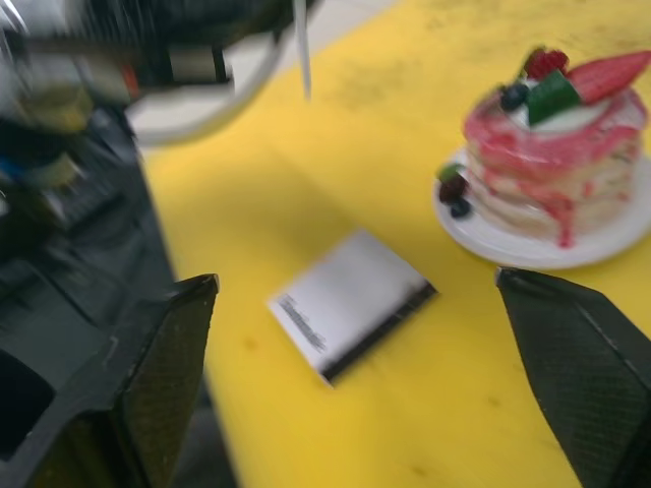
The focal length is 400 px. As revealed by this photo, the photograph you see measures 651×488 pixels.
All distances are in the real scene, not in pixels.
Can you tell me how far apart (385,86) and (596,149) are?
0.847ft

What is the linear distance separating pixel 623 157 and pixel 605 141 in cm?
1.4

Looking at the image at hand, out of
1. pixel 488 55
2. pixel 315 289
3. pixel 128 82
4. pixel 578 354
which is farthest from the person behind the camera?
pixel 488 55

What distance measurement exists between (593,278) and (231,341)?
21.5 centimetres

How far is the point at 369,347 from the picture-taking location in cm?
22.3

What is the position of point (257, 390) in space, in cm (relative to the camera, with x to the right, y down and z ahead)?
(-3.9, 8.8, 23.1)

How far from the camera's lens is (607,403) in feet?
0.208

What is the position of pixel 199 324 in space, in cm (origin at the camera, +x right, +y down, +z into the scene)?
(-2.8, 1.9, 9.0)

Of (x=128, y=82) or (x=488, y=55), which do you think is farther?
(x=488, y=55)

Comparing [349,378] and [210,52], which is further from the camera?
[349,378]

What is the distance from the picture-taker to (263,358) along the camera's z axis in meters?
0.243

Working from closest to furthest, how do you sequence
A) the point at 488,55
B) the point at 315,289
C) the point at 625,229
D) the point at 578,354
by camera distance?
the point at 578,354 → the point at 625,229 → the point at 315,289 → the point at 488,55

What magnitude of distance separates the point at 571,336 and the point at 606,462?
21 millimetres

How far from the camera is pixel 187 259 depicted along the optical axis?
0.321m

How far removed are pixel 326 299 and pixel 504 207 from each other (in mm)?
117

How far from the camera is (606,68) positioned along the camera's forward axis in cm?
17.6

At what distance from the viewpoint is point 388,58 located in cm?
43.5

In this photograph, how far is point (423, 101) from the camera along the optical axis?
36.5cm

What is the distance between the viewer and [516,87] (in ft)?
0.638

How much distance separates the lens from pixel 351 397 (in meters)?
0.212

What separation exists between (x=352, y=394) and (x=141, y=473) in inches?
6.44

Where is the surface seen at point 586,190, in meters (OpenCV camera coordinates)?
(0.126, -0.024, 0.189)

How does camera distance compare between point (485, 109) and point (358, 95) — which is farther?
point (358, 95)
